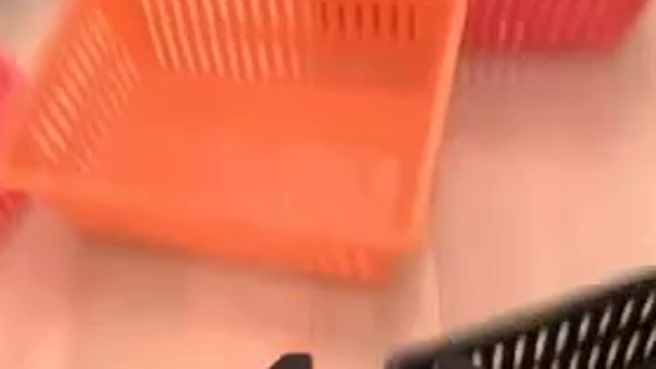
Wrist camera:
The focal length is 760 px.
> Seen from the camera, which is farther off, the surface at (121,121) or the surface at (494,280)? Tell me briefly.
The surface at (121,121) lies farther out.
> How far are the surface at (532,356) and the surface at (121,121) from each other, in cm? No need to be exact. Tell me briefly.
~19 cm
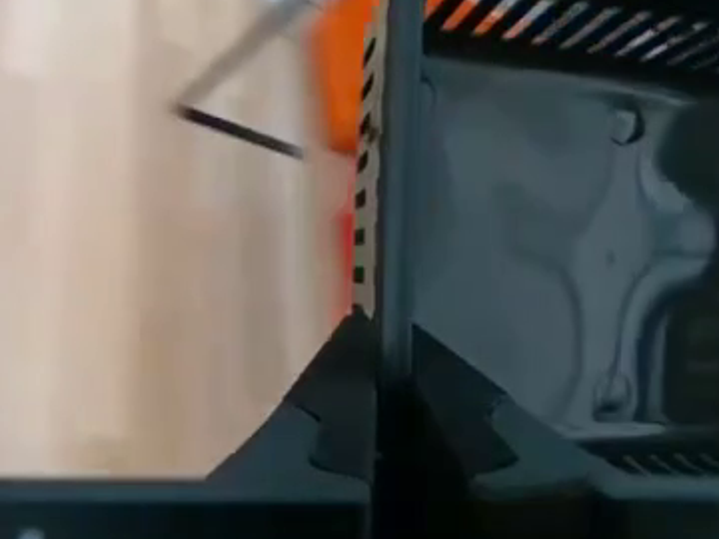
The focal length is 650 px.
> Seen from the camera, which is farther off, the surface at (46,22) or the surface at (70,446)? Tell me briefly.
The surface at (46,22) lies farther out.
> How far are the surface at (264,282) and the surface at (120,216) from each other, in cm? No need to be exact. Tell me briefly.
~13 cm
